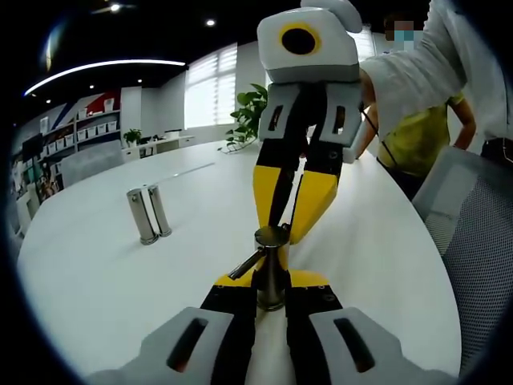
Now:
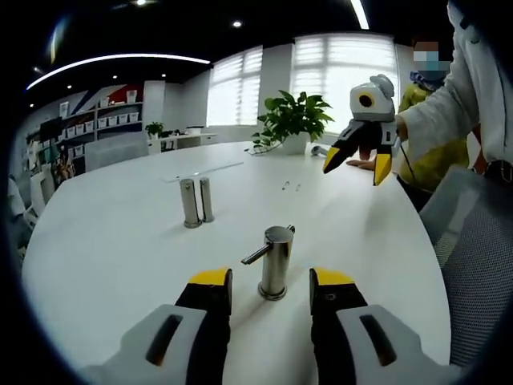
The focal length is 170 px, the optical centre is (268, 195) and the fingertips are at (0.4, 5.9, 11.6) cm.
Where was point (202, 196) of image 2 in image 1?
[153, 207]
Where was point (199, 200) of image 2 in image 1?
[151, 213]
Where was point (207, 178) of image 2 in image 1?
[156, 186]
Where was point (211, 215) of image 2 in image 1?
[167, 227]
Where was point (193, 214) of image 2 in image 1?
[147, 229]
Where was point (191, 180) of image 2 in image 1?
[138, 190]
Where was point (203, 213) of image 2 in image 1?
[159, 227]
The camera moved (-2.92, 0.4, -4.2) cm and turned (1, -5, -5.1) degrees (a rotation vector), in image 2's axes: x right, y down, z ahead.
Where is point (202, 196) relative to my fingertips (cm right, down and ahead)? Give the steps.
Match in image 1: (153, 207)
Lens distortion: too large to triangulate
Depth by eye ≈ 21.7 cm
Right of the camera ≈ -9.0 cm
Down from the camera ≈ 0.1 cm
Offset = (right, down, depth) - fingertips = (-9.0, 0.1, 21.7) - (0.4, 5.9, 11.6) = (-9.4, -5.8, 10.1) cm
Would the fingertips close on that exact spot? no
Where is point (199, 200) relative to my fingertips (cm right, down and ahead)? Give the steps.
Match in image 1: (151, 213)
Lens distortion: too large to triangulate
Depth by eye ≈ 29.4 cm
Right of the camera ≈ -12.6 cm
Down from the camera ≈ 1.0 cm
Offset = (right, down, depth) - fingertips = (-12.6, 1.0, 29.4) - (0.4, 5.9, 11.6) = (-13.0, -4.9, 17.8) cm
Would the fingertips close on that exact spot? no
